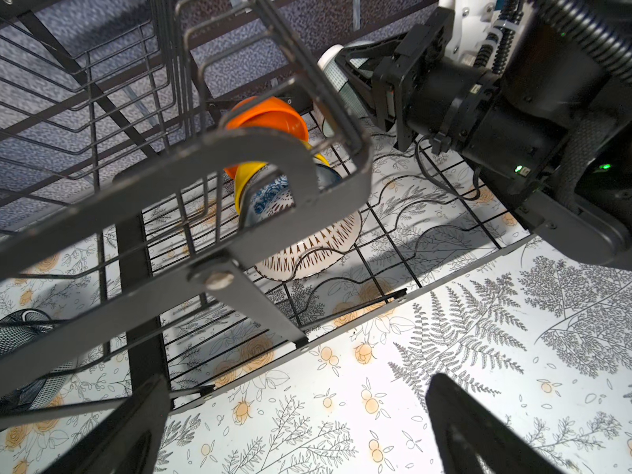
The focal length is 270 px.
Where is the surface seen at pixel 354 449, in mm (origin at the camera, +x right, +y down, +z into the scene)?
(35, 185, 252)

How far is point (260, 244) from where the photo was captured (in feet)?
0.240

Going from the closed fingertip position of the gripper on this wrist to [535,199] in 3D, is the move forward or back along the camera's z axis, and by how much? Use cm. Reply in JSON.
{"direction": "forward", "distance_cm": 9.8}

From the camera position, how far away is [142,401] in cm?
8.1

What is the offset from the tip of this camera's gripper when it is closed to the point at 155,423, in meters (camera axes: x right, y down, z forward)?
(-0.049, 0.012, -0.005)

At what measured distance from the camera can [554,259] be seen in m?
0.298

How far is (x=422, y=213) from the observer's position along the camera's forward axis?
0.328 m

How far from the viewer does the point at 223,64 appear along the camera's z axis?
0.377 meters

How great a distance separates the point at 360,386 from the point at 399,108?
0.793 ft

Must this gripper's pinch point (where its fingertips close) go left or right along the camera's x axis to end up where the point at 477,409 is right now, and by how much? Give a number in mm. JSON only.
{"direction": "right", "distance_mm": 51}

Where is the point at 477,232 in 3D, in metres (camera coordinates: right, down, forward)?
(0.179, -0.005, 0.314)

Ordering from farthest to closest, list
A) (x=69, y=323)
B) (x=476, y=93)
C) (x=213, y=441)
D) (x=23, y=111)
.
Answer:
(x=23, y=111) → (x=213, y=441) → (x=476, y=93) → (x=69, y=323)

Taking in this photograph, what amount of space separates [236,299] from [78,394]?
14.29 inches

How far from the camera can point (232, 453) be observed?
10.20 inches

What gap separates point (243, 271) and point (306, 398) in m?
0.240

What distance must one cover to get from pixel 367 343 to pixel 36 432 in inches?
15.34

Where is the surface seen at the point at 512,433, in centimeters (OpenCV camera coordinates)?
(4.7, 4.5, 6.9)

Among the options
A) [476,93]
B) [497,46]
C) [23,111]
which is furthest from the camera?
[23,111]

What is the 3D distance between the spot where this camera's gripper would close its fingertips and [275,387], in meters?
0.210

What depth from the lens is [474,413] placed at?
0.075 metres

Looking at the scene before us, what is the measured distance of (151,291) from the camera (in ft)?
0.224

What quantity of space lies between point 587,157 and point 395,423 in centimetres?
23.9

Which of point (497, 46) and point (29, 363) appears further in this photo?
point (497, 46)

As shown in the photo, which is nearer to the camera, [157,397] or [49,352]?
[49,352]

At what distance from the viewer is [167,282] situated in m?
0.068

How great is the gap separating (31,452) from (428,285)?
1.545 feet
